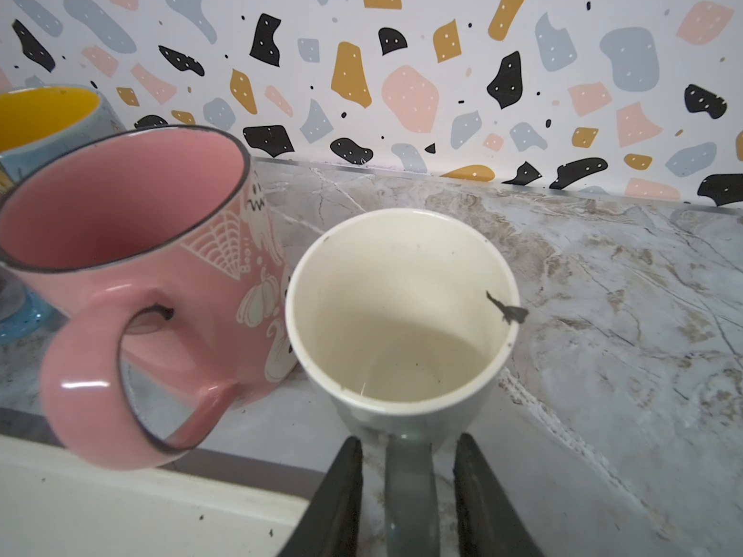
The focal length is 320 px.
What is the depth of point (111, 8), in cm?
30.7
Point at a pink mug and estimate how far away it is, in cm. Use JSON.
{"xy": [135, 230], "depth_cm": 15.5}
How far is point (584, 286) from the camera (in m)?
0.245
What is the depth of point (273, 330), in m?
0.164
